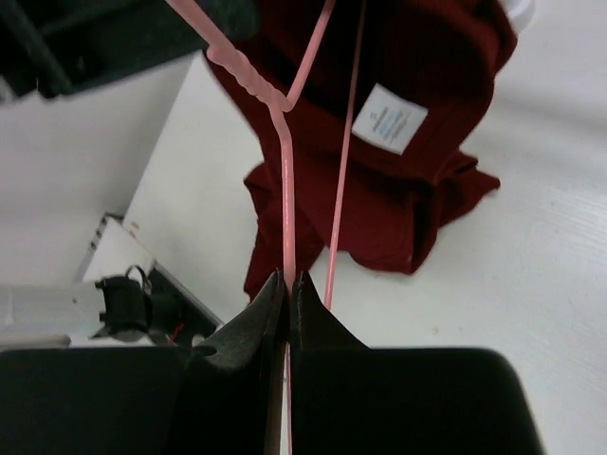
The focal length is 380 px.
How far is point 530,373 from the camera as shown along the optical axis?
1.141 feet

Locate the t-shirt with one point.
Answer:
(417,142)

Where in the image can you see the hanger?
[286,190]

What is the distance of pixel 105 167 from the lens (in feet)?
2.518

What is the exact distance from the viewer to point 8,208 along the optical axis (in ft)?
2.219

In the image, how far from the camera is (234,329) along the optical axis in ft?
0.290

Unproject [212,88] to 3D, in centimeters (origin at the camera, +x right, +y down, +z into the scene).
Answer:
(-17.0, -26.0, 68.6)

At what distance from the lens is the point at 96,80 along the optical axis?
14.8 cm

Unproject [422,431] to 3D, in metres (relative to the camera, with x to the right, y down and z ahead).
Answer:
(0.009, 0.016, 0.029)

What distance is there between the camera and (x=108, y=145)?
0.750 m

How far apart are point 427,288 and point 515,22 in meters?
0.298

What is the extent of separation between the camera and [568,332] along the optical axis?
0.338 m

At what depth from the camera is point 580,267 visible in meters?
0.341

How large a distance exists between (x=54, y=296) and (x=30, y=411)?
512mm

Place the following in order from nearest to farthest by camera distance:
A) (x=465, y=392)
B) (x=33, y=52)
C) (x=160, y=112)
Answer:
(x=465, y=392), (x=33, y=52), (x=160, y=112)

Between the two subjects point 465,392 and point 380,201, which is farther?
point 380,201

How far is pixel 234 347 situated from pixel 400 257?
1.051 feet

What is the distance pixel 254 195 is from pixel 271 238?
0.072m

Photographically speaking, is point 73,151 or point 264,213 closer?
point 264,213
